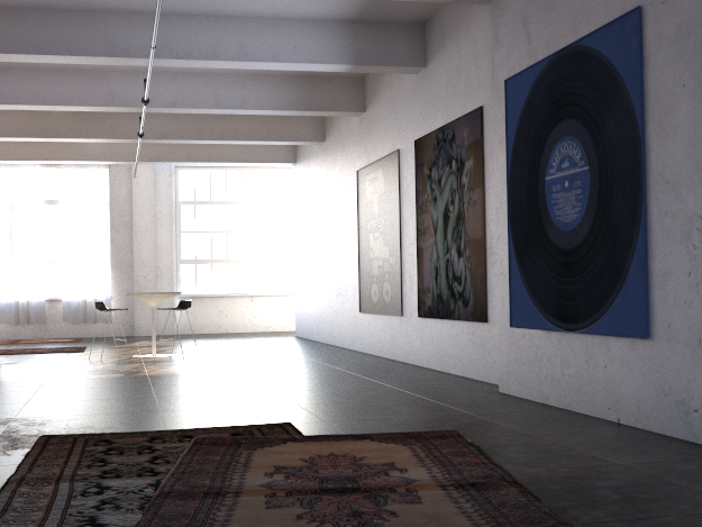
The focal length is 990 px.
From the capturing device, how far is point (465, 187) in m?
10.2

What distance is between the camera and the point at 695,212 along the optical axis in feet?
18.9

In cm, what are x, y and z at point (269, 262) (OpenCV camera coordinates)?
(-188, -2, 2277)

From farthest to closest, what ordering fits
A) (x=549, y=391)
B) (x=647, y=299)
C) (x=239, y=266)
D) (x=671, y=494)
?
(x=239, y=266)
(x=549, y=391)
(x=647, y=299)
(x=671, y=494)

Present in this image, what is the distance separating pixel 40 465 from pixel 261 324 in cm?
1725

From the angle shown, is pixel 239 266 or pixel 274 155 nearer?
pixel 274 155

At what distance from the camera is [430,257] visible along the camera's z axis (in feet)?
37.3

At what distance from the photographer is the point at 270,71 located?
1379 cm

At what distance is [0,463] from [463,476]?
8.62 ft

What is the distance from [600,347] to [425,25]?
5717mm

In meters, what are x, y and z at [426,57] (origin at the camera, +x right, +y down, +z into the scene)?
(0.86, -2.36, 11.46)

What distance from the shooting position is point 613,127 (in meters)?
6.68

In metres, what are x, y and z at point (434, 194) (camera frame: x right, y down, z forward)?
(0.94, -0.77, 11.22)

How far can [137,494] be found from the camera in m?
4.50

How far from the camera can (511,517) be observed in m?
3.90

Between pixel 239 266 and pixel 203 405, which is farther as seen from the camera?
pixel 239 266

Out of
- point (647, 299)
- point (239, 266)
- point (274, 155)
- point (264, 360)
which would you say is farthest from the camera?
point (239, 266)

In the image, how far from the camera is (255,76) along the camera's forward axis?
1396cm

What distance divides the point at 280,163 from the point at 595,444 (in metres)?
14.7

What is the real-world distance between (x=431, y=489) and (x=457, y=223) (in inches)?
246

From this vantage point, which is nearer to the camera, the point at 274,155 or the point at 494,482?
the point at 494,482

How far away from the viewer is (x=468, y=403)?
312 inches

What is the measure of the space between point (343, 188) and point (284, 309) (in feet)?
24.3
